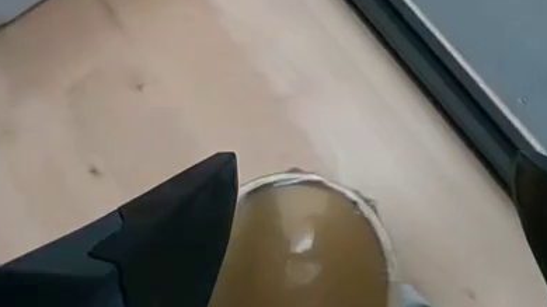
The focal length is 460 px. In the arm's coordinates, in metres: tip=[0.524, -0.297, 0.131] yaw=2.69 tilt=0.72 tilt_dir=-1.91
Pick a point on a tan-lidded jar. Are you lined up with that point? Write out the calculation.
Tan-lidded jar: at (305, 255)
Where the gripper would land if lowered straight down: (377, 215)
Error right in the image ≈ -0.020 m
Error up in the image ≈ -0.020 m
Image right, in the arm's axes = (cos(yaw), sin(yaw)) = (cos(2.69), sin(2.69)) = (-0.900, 0.436)
Image up, in the arm's axes = (-sin(yaw), cos(yaw)) = (-0.436, -0.900)
Move = error right × image right + error up × image up = -0.020 × (-0.900, 0.436) + (-0.020) × (-0.436, -0.900) = (0.027, 0.009) m
Target = tip + move = (0.524, -0.297) + (0.027, 0.009) = (0.551, -0.288) m
Distance to move = √(0.027² + 0.009²) = 0.028 m
Lined up (within 0.02 m)? 0.028 ≥ 0.02, so no
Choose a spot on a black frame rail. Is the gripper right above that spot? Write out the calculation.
Black frame rail: at (372, 20)
Where the gripper would land if lowered straight down: (377, 215)
Error right in the image ≈ -0.001 m
Error up in the image ≈ 0.102 m
Image right, in the arm's axes = (cos(yaw), sin(yaw)) = (cos(2.69), sin(2.69)) = (-0.900, 0.436)
Image up, in the arm's axes = (-sin(yaw), cos(yaw)) = (-0.436, -0.900)
Move = error right × image right + error up × image up = -0.001 × (-0.900, 0.436) + 0.102 × (-0.436, -0.900) = (-0.044, -0.092) m
Target = tip + move = (0.524, -0.297) + (-0.044, -0.092) = (0.480, -0.389) m
Distance to move = √((-0.044)² + (-0.092)²) = 0.102 m
Lined up (within 0.02 m)? 0.102 ≥ 0.02, so no
